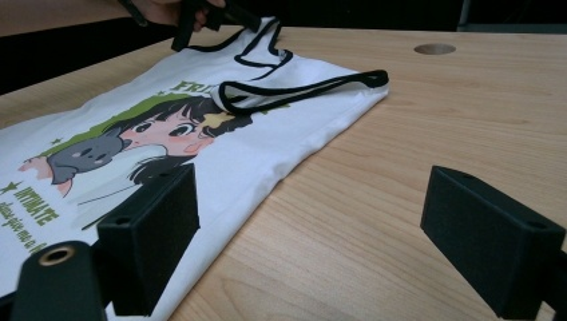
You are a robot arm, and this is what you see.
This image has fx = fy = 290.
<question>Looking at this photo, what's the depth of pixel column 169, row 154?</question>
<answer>0.244 m.</answer>
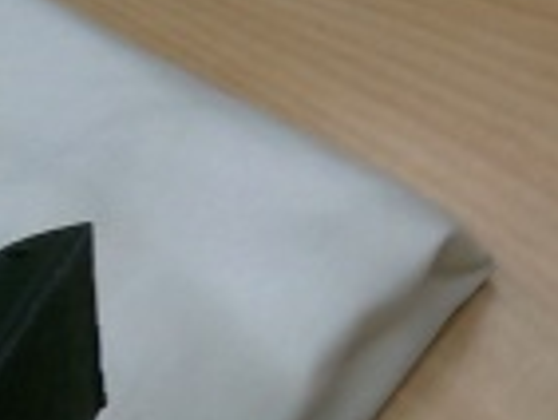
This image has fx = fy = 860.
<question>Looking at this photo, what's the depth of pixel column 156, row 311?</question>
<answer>0.155 m.</answer>
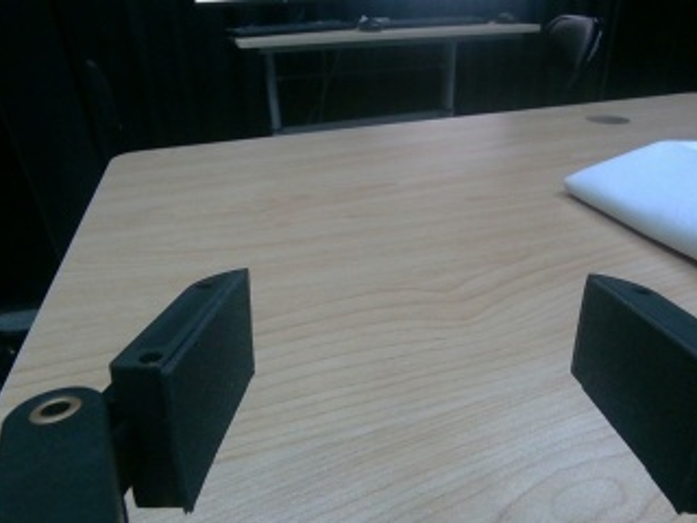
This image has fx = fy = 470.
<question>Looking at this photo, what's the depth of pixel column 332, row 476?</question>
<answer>0.152 m.</answer>
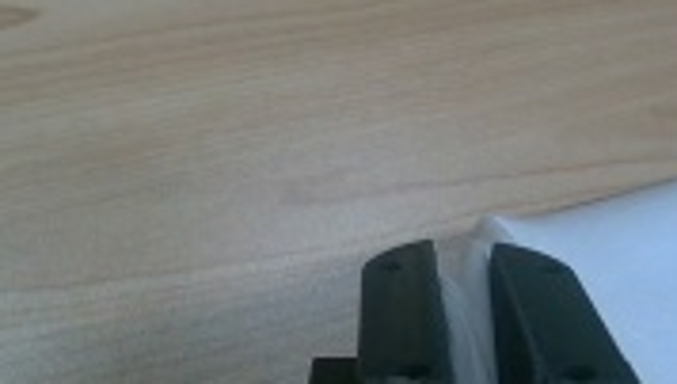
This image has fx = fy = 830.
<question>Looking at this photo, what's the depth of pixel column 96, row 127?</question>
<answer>0.164 m.</answer>
